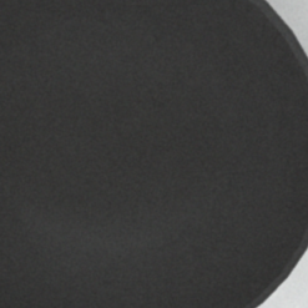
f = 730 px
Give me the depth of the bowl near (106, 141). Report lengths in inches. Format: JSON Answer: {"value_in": 10.3}
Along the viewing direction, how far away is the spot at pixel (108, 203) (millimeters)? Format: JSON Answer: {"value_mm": 272}
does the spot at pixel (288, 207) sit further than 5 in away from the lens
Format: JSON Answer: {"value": true}
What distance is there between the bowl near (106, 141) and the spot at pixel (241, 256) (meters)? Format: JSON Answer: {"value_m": 0.063}
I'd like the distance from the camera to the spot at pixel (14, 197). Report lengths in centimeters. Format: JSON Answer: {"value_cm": 27.0}
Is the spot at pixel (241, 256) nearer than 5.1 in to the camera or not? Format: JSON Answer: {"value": false}
